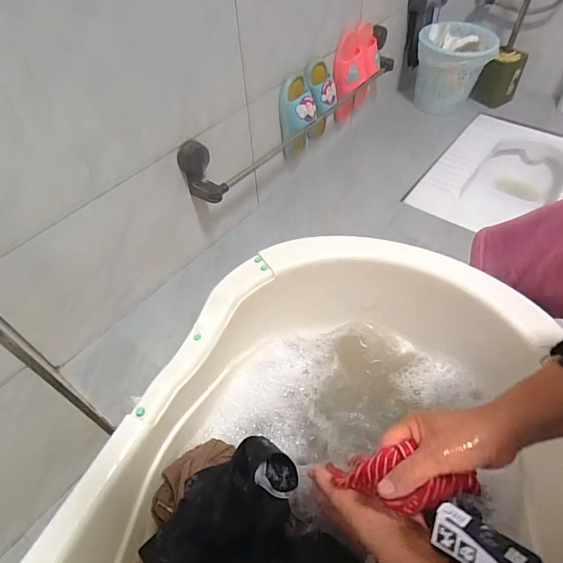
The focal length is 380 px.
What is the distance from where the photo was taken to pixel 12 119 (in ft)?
1.602

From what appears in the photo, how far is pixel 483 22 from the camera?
4.122ft

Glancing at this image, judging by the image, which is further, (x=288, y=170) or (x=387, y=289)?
(x=288, y=170)

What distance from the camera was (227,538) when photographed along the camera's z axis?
0.406 meters

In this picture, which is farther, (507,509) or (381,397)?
(381,397)

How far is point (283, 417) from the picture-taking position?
57.4 cm

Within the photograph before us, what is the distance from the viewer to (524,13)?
1175 mm

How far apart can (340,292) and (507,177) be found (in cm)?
89.7

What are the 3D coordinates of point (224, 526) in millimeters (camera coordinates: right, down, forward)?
(-61, 263, 411)

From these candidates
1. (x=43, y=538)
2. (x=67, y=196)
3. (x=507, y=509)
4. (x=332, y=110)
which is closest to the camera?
(x=43, y=538)

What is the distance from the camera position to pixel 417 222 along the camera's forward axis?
99.1 centimetres

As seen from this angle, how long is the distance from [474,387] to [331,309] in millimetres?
249

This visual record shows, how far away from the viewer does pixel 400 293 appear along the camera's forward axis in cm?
62.0

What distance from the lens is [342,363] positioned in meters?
0.633

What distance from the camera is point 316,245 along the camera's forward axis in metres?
0.624

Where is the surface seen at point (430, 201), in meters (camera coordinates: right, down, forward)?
(0.405, -0.219, 1.038)

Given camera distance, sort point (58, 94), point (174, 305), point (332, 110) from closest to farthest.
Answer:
point (58, 94), point (174, 305), point (332, 110)

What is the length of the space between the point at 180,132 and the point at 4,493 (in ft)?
2.035

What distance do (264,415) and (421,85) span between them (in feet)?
3.761

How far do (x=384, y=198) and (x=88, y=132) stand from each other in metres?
0.735

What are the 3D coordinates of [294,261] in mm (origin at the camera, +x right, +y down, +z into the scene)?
(21, -32, 608)

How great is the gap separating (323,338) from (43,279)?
1.549 feet
